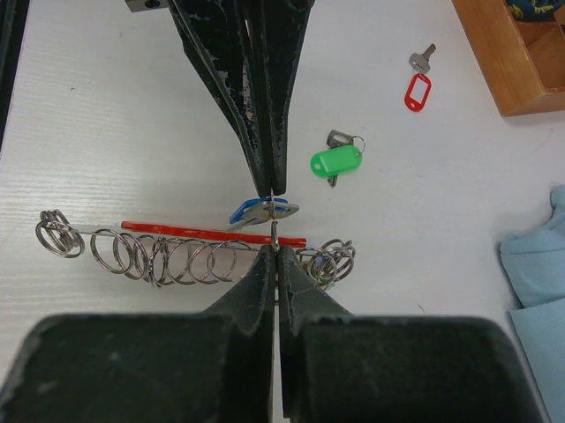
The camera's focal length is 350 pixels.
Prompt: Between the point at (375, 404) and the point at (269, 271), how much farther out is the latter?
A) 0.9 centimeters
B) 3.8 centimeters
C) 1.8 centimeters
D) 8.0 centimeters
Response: D) 8.0 centimeters

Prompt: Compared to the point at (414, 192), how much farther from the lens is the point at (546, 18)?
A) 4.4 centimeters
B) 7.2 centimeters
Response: B) 7.2 centimeters

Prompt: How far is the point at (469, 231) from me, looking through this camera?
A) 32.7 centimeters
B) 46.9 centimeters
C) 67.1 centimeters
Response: A) 32.7 centimeters

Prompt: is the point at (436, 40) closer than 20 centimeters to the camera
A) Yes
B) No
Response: B) No

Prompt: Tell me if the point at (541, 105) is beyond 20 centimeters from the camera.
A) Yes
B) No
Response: A) Yes

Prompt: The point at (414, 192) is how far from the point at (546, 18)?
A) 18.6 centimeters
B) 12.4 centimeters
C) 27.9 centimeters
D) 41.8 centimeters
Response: C) 27.9 centimeters

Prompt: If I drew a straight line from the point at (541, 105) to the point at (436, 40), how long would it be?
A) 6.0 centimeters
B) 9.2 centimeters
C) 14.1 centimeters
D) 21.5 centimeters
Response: C) 14.1 centimeters

